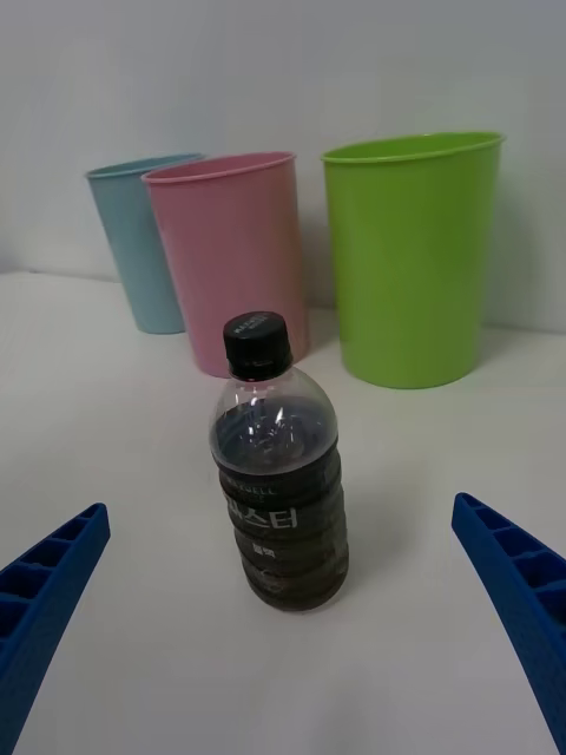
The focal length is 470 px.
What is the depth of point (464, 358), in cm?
46.9
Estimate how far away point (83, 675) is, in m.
0.27
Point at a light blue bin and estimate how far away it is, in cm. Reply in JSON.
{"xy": [124, 208], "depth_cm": 57.9}
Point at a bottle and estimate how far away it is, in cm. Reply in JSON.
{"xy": [274, 444], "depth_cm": 22.0}
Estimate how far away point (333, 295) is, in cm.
67.6
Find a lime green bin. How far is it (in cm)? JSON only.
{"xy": [409, 240], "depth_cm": 39.6}
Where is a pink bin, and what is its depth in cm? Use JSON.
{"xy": [223, 240], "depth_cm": 45.0}
